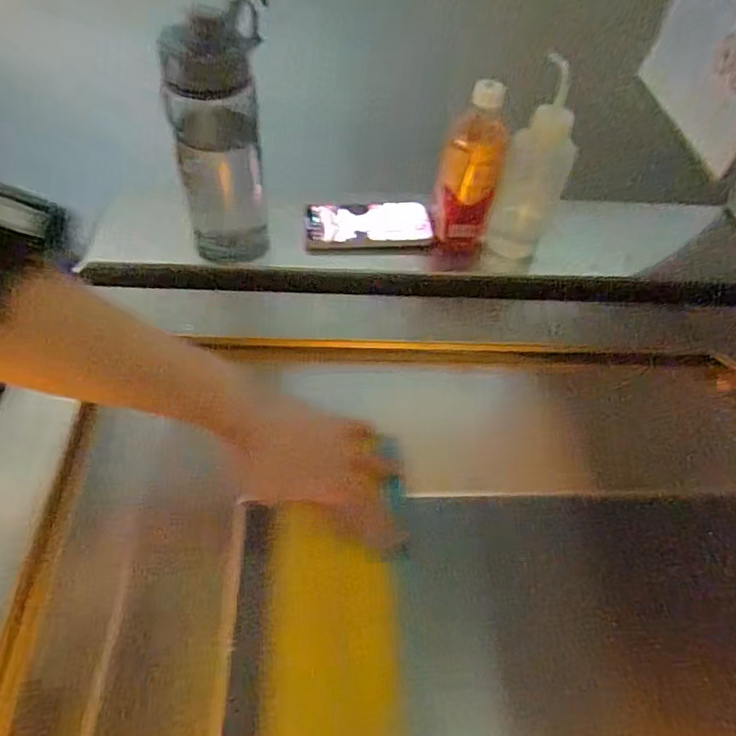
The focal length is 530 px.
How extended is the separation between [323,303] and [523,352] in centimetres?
24.7

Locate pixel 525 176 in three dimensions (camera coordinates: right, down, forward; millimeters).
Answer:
(184, -223, 621)

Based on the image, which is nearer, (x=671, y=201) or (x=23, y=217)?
(x=23, y=217)

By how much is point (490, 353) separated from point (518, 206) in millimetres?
187

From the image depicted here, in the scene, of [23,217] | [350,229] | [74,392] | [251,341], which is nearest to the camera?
[23,217]

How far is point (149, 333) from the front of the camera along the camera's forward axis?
40.3 centimetres

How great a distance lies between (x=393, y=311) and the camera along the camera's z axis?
64.9 cm

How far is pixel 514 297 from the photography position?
659 millimetres

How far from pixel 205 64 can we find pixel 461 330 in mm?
379

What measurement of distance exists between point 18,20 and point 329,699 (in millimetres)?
1345

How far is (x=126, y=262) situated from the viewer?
636 millimetres

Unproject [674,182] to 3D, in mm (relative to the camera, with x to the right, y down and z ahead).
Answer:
(367, -221, 639)

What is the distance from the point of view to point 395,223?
2.238ft

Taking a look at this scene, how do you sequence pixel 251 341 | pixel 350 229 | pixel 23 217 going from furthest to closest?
1. pixel 350 229
2. pixel 251 341
3. pixel 23 217

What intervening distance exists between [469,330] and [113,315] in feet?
1.300

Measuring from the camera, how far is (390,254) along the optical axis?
0.675m

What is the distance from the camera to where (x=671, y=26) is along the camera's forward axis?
23.09 inches

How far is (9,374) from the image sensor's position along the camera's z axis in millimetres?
373

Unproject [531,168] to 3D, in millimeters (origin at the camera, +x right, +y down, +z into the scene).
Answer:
(187, -229, 612)

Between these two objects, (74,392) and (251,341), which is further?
(251,341)

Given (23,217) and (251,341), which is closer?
(23,217)

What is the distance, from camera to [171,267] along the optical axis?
0.639 metres

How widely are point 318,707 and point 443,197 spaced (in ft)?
1.932
